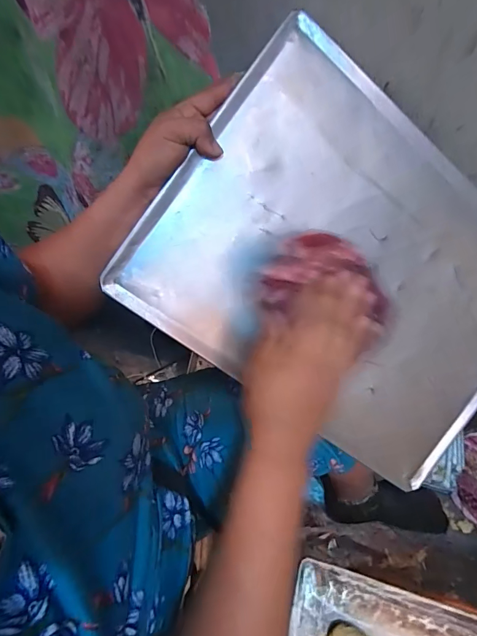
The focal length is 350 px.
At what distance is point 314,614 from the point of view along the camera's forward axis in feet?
1.422

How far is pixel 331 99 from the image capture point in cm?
33.5

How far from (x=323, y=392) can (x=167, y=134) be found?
10.00 inches

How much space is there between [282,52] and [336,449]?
1.405ft

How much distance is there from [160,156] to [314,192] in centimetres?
15.6

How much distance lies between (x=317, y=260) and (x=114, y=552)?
0.272 metres

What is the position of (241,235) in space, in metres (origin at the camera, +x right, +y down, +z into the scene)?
(0.004, -0.085, 0.353)

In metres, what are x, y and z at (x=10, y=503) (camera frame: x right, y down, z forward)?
(-0.118, 0.096, 0.188)

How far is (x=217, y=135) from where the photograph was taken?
12.64 inches

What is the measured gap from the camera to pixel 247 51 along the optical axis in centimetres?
39.0

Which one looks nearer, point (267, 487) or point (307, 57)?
point (267, 487)

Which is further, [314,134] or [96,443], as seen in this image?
[314,134]

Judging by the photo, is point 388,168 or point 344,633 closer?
point 388,168

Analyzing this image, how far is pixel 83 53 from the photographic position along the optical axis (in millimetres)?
297

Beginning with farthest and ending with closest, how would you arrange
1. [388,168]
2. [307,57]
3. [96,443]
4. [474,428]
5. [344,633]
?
[474,428] > [344,633] > [388,168] > [307,57] > [96,443]

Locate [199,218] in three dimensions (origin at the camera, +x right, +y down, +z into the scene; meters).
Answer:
(-0.038, -0.099, 0.341)

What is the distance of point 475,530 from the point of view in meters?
0.722

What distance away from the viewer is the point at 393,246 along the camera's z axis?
382 mm

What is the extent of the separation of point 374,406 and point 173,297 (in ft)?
0.882

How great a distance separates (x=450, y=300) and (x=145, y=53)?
0.416 meters

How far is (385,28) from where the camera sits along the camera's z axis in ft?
1.078

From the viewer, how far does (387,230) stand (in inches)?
14.86

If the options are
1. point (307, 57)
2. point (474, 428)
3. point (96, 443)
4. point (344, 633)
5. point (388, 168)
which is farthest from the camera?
point (474, 428)
